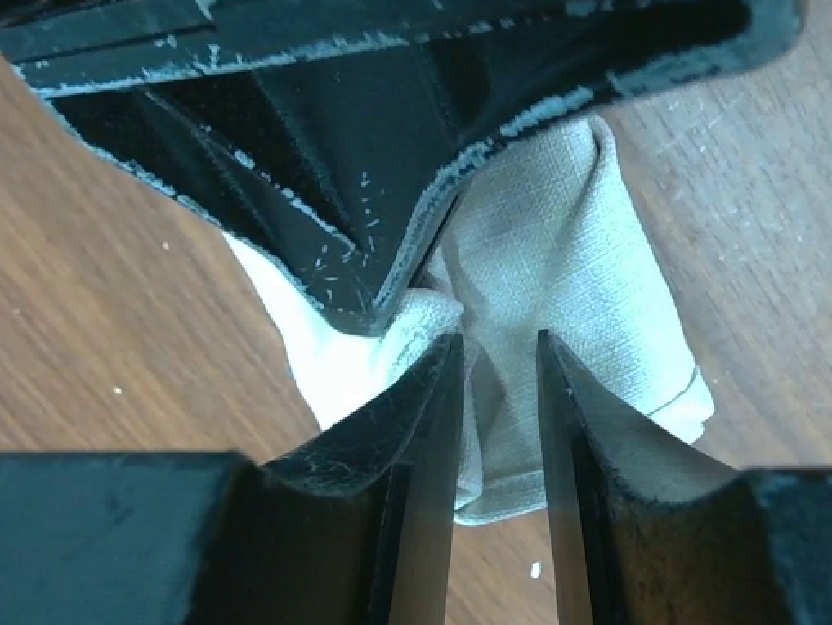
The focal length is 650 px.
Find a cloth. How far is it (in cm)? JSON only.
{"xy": [543, 244], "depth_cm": 14.9}
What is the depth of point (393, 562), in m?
0.064
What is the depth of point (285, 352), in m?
0.174
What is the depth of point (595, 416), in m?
0.094
